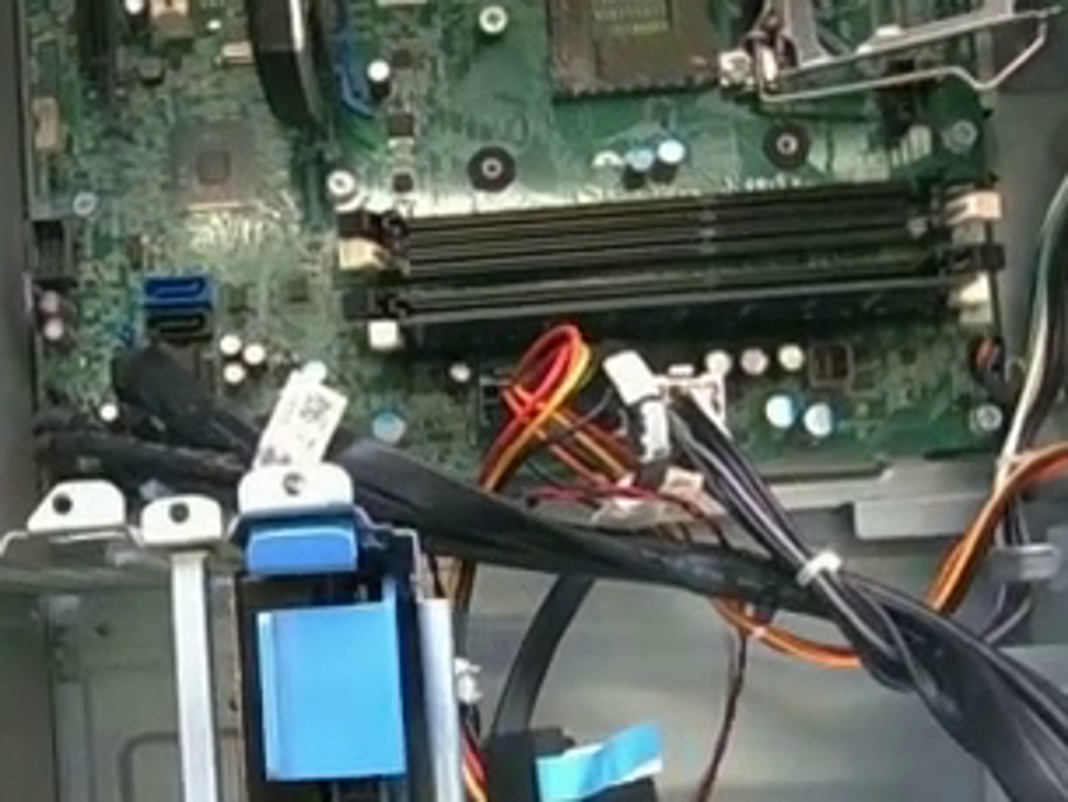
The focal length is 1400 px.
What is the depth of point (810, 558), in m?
0.29
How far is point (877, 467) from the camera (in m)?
0.36
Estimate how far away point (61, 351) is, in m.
0.36
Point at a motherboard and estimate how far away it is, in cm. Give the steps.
Pixel: (460, 33)
Edges: (29, 92), (982, 92)
Span in the image = 982 - 29 = 953 px
Real span: about 24.4 cm
Distance = focal length * real span / span in the image = 1400 * 24.4 / 953 = 35.8 cm
